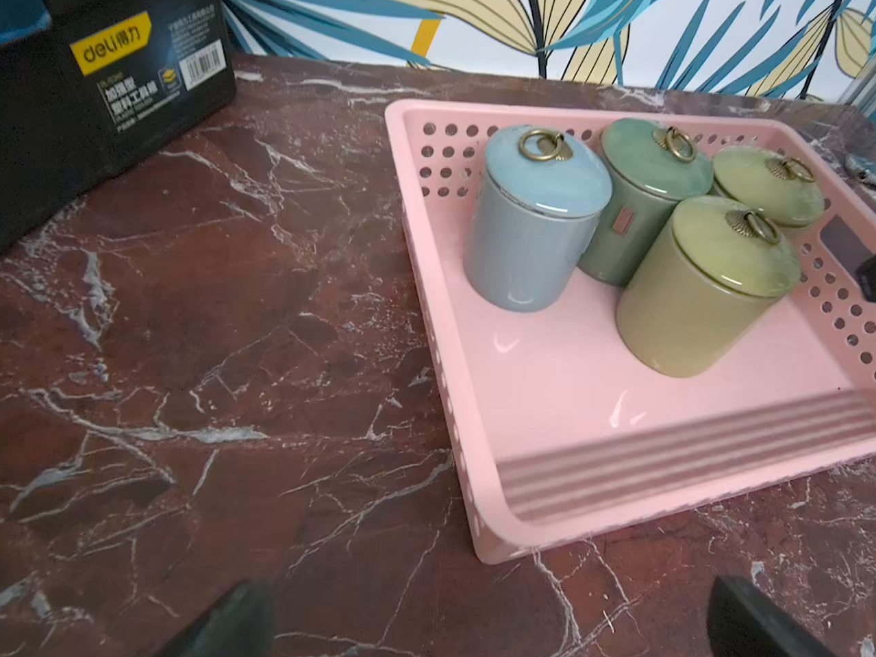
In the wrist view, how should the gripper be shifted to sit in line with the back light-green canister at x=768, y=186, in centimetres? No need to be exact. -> 19 to the right, then 3 up
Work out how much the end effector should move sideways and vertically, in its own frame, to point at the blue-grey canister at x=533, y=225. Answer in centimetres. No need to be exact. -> 3 to the right, then 2 up
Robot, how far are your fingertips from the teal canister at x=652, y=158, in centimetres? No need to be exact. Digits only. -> 28
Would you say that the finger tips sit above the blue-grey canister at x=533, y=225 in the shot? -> no
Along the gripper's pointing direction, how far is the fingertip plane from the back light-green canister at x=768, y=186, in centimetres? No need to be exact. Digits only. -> 25
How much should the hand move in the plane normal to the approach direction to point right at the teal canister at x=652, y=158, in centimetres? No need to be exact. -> 11 to the right, then 5 up
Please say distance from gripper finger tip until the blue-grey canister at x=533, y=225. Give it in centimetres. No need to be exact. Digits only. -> 20
